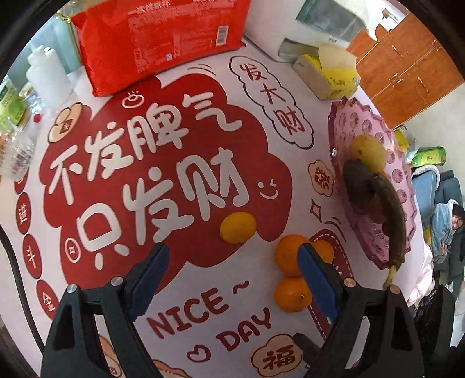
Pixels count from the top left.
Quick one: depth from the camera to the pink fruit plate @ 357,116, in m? Its depth is about 0.231 m.
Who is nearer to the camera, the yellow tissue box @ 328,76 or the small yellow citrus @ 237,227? The small yellow citrus is nearer the lens.
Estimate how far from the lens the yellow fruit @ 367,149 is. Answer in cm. About 20.4 cm from the camera.
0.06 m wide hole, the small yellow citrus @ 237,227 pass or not Yes
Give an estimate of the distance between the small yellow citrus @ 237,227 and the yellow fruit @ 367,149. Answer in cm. My estimate is 22.5 cm.
